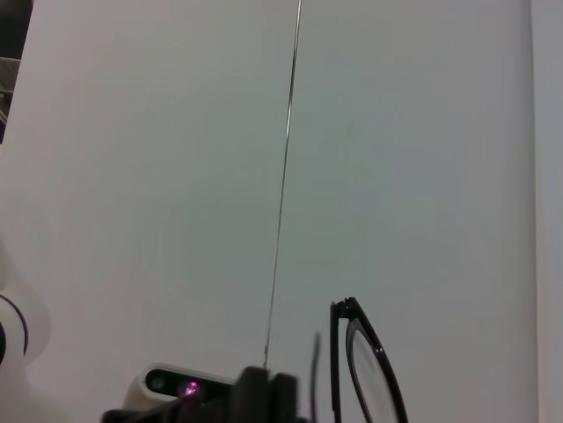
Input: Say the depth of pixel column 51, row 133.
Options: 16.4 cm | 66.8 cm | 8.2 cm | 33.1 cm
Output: 66.8 cm
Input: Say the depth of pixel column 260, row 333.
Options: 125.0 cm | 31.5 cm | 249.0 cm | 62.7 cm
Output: 62.7 cm
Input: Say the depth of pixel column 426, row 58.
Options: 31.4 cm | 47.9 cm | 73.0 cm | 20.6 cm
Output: 73.0 cm
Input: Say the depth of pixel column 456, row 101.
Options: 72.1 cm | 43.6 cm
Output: 72.1 cm
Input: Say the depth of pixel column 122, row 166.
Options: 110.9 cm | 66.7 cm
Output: 66.7 cm
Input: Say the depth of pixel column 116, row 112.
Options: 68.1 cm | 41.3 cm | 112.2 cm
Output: 68.1 cm
